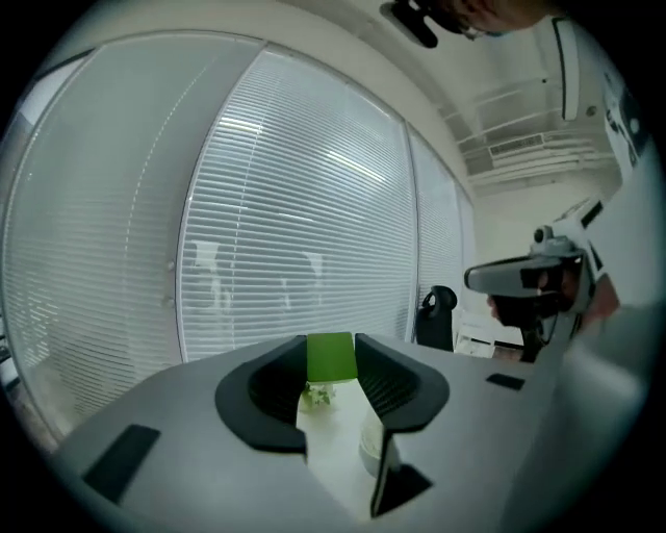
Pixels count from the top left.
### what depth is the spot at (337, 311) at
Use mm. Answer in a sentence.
Measured from the camera, the spot at (337, 311) is 589 millimetres away.

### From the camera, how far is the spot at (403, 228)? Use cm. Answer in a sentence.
The spot at (403, 228) is at a depth of 82.2 centimetres.

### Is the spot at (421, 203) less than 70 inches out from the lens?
yes

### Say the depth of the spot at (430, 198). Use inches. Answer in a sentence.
The spot at (430, 198) is at a depth of 40.8 inches.

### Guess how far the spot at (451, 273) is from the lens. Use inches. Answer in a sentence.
In camera coordinates, the spot at (451, 273) has a depth of 49.2 inches.

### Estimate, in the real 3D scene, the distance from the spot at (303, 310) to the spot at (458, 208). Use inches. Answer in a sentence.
From the spot at (303, 310) to the spot at (458, 208) it is 79.4 inches.

